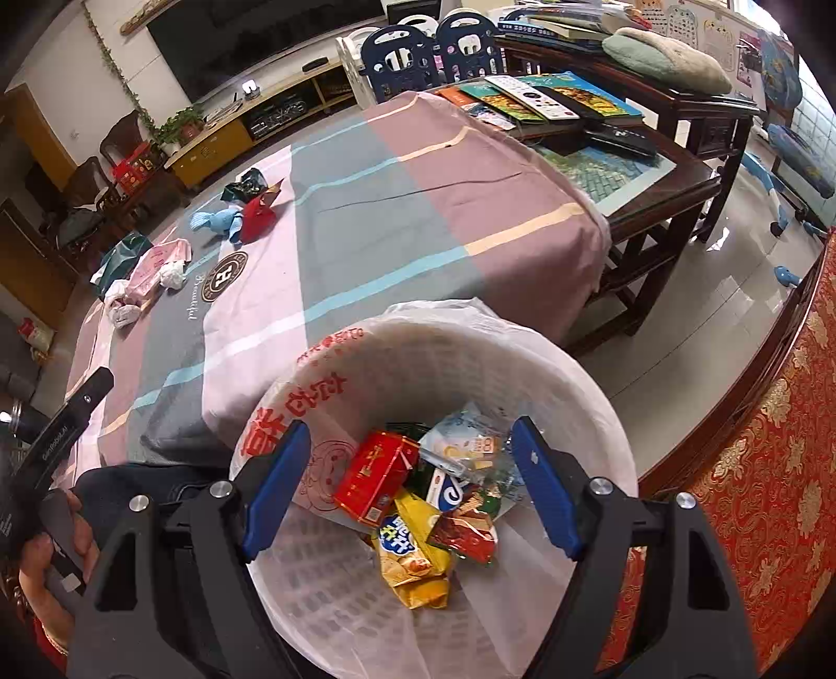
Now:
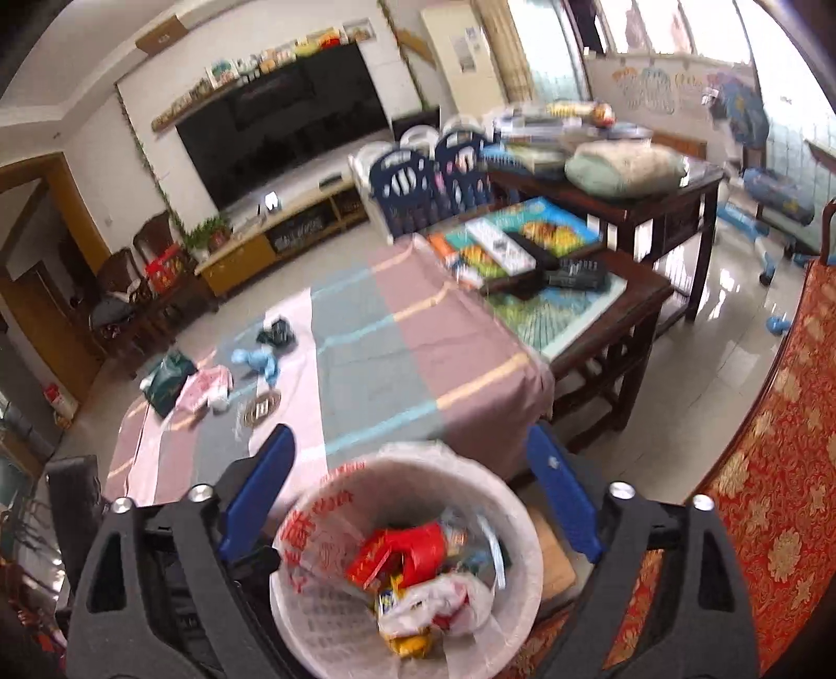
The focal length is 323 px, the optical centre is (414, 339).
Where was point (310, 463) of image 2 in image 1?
[283, 335]
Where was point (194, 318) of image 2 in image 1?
[164, 216]
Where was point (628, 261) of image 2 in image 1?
[674, 146]
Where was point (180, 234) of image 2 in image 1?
[150, 132]
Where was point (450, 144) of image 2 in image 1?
[455, 25]
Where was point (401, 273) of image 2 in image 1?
[405, 120]
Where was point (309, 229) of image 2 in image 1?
[289, 113]
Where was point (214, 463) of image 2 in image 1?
[164, 353]
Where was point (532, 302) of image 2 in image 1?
[572, 158]
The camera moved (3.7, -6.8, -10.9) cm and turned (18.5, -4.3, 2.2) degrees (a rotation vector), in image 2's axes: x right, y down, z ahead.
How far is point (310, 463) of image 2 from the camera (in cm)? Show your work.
In image 1: (283, 335)
Lens distortion: too large to triangulate
Depth by eye ~ 37.6 cm
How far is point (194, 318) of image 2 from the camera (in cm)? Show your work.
In image 1: (164, 216)
Lens distortion: too large to triangulate
Depth by eye ~ 239.1 cm
